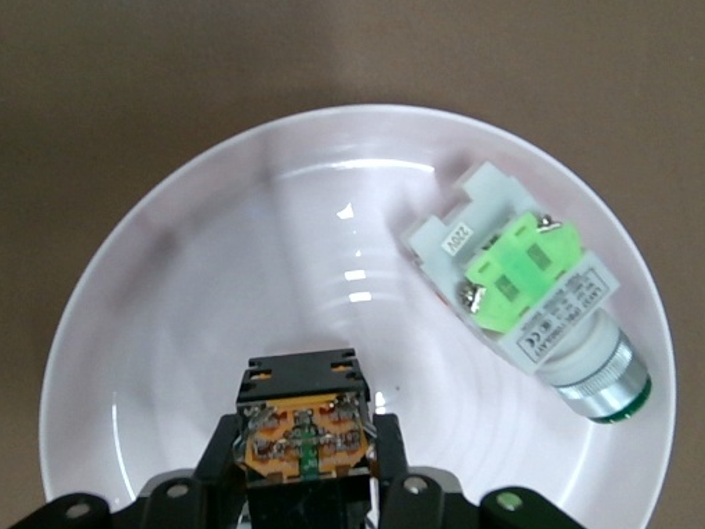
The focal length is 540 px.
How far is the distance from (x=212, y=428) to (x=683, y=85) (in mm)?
182

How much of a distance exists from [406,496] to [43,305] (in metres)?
0.112

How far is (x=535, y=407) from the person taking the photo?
0.573 ft

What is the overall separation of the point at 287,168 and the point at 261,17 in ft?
0.144

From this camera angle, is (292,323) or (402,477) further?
(292,323)

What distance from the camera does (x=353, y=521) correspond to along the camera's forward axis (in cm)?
14.0

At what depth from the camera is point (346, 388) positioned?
14.1 centimetres

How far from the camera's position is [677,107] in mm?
171

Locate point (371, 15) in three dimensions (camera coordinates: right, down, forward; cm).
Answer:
(0.6, -7.2, 15.3)

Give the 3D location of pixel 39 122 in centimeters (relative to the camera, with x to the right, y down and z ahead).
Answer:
(-8.6, -3.9, 14.3)

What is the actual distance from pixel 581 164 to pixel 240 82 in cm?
10.8

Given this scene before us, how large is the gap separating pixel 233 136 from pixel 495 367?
4.19 inches

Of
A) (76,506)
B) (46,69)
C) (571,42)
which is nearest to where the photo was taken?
(76,506)

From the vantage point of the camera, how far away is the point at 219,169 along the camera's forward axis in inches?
5.53

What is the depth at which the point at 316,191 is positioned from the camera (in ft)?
0.498

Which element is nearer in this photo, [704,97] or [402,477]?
[402,477]

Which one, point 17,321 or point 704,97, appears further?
point 704,97

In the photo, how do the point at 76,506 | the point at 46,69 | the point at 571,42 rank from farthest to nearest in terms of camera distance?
the point at 571,42 > the point at 46,69 > the point at 76,506

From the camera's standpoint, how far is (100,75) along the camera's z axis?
0.144 metres

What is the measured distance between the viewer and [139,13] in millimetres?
143

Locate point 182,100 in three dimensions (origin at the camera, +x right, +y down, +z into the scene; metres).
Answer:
(-0.048, -0.046, 0.148)

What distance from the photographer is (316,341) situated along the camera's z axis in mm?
161

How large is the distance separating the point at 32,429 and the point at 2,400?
0.012m
